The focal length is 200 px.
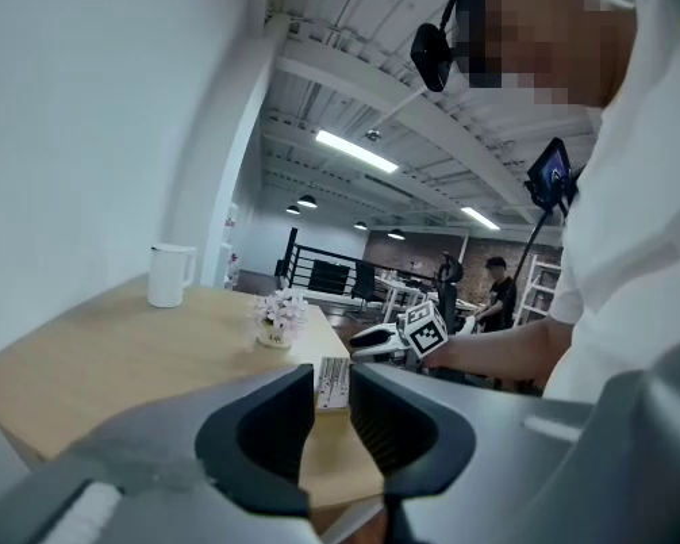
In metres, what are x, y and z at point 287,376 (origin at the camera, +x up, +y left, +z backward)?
(-0.051, 0.025, -0.092)

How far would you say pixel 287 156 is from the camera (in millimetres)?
3884

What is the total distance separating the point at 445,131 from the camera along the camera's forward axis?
1954 millimetres

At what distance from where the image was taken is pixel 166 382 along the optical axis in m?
0.345

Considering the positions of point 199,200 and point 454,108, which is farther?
point 454,108

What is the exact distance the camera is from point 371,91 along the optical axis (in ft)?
5.029

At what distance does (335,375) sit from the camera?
45.1 centimetres

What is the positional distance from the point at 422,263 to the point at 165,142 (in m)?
4.697

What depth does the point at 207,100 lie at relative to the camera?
902 mm

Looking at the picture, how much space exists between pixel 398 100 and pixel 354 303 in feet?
10.857

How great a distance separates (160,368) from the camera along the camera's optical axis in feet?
1.210

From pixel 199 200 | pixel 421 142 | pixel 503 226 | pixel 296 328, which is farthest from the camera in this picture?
pixel 503 226

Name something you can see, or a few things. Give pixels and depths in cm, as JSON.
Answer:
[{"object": "card", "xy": [334, 383], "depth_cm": 45.1}]

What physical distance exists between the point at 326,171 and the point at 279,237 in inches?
69.99

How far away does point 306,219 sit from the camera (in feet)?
14.151

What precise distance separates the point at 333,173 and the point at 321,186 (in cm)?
37.4

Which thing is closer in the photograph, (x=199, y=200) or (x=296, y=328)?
(x=296, y=328)

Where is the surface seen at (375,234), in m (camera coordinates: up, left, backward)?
(0.847, -0.813, -4.614)
